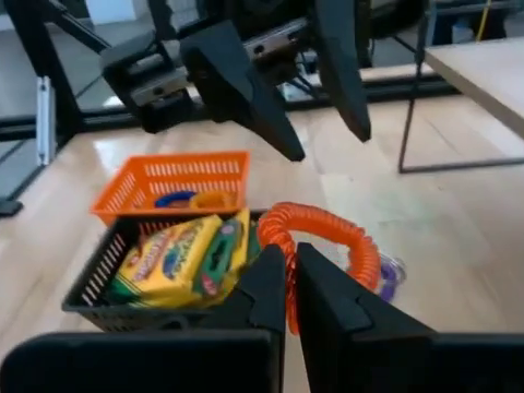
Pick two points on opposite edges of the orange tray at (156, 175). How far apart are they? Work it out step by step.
Physical size ≈ 15.8 cm
Opposite edges: (103, 192), (245, 177)
Size in pixels = √((245 - 103)² + (192 - 177)²) = 143 px
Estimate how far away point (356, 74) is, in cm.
16.3
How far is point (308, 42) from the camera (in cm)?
20.5
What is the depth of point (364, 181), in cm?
43.5
